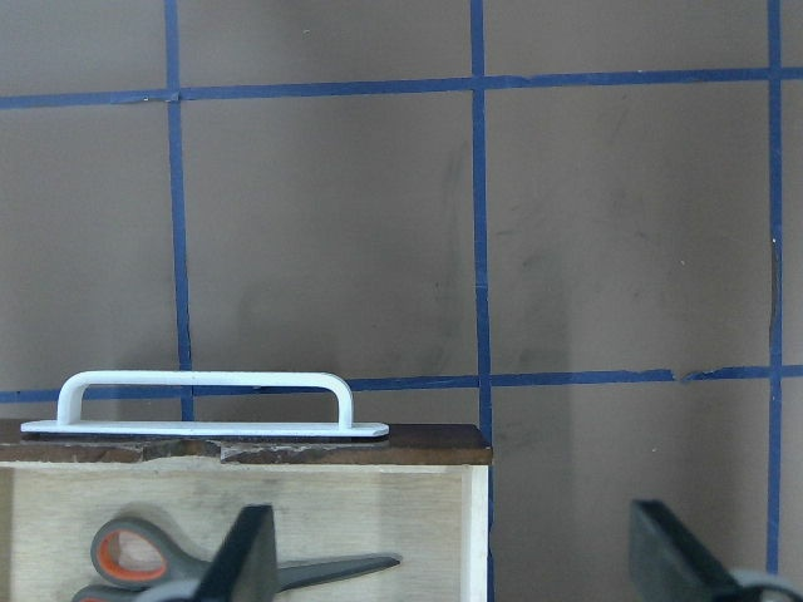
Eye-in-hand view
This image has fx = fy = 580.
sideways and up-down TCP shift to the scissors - Left by 6.8 inches, down by 5.0 inches
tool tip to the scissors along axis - 7.5 inches
